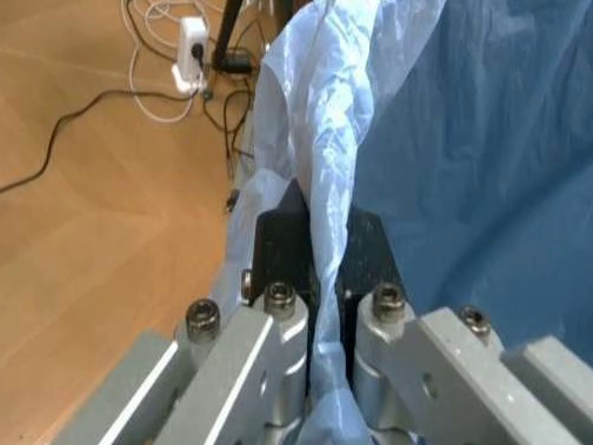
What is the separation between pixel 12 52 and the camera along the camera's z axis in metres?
1.021

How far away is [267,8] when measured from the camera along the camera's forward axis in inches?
58.77

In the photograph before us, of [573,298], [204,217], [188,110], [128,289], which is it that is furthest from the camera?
[188,110]

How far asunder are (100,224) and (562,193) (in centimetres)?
91.8

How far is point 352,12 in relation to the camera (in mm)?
116

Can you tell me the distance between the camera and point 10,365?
702 millimetres

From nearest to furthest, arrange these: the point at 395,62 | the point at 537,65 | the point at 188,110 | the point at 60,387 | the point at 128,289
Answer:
the point at 395,62, the point at 537,65, the point at 60,387, the point at 128,289, the point at 188,110

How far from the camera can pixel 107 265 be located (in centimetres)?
85.0

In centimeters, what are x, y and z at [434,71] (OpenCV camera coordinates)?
(6.3, -5.1, 17.3)

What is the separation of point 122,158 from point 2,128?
286 millimetres

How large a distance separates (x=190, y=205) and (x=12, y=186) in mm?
407

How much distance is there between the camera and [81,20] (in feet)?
3.824

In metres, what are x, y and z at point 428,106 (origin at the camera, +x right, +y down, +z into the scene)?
(0.063, -0.041, 0.182)

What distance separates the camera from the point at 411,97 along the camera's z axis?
181 mm

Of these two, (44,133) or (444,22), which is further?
(44,133)

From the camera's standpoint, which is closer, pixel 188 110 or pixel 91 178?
pixel 91 178

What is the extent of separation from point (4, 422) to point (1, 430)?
0.010 m

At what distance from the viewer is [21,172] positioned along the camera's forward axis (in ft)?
2.874

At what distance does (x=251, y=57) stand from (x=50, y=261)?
82.4cm

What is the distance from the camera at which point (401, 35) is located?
0.139m

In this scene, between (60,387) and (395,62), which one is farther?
(60,387)

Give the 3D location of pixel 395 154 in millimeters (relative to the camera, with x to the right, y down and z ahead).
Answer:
(51, -26, 196)

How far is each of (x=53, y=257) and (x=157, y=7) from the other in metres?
0.808
